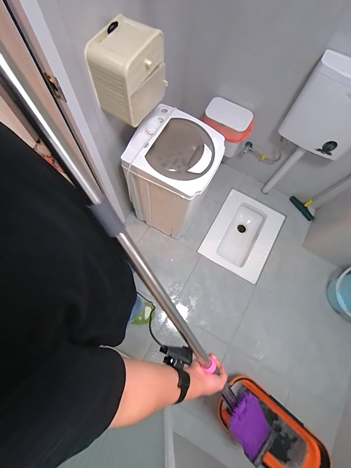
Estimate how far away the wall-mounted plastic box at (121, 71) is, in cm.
73.6
